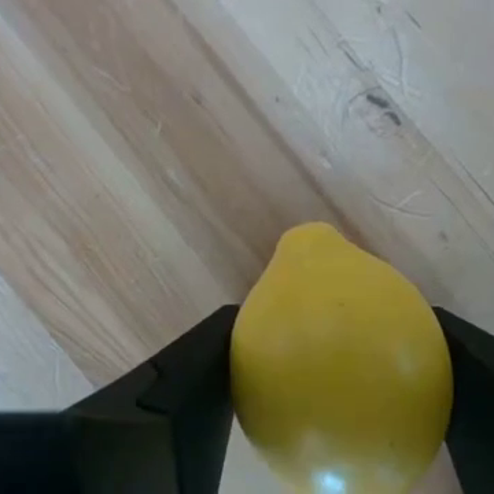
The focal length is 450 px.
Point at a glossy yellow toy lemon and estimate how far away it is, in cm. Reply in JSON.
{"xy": [342, 364], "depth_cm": 7.5}
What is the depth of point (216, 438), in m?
0.08
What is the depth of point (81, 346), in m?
0.12
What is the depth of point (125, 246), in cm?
11.3
